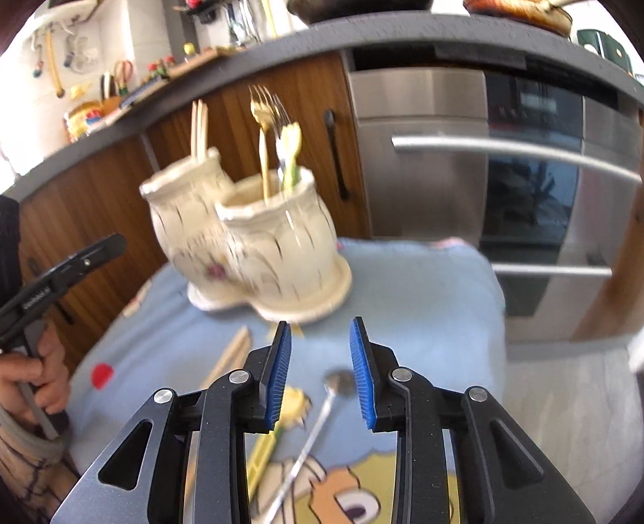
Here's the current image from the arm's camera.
Say how far the slim silver metal spoon at x=318, y=427 is from the spot at x=500, y=322. In metres, please. Format: JSON Answer: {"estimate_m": 0.174}
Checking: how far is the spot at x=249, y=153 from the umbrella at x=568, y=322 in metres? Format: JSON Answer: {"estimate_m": null}
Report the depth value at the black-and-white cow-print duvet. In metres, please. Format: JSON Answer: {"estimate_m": null}
